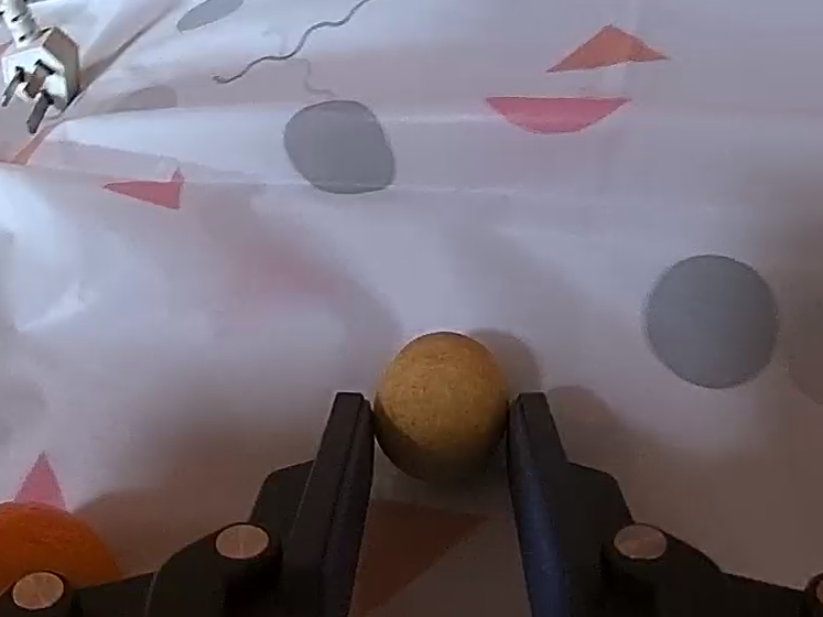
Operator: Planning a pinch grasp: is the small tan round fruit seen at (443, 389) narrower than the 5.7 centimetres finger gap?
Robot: yes
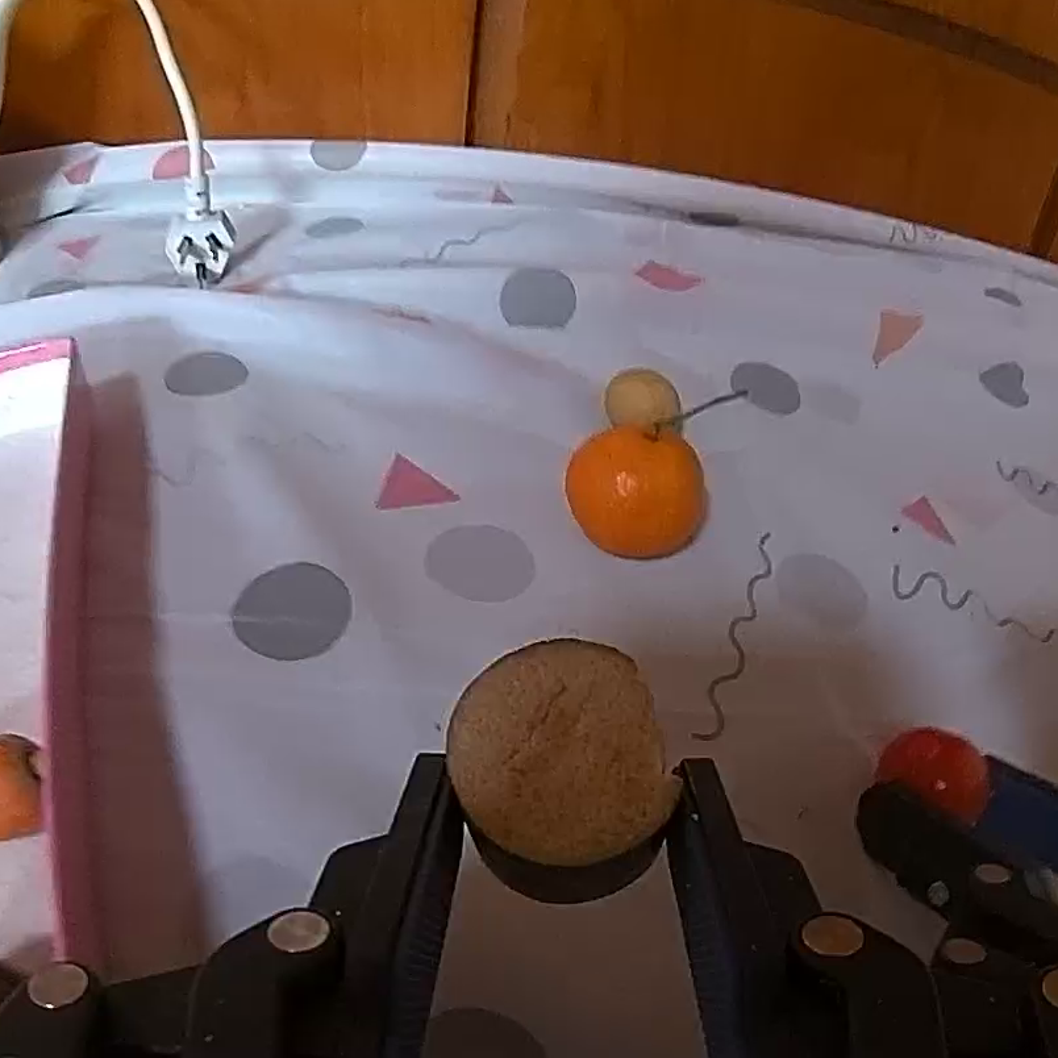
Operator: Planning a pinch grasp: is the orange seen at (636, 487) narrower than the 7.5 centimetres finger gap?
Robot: yes
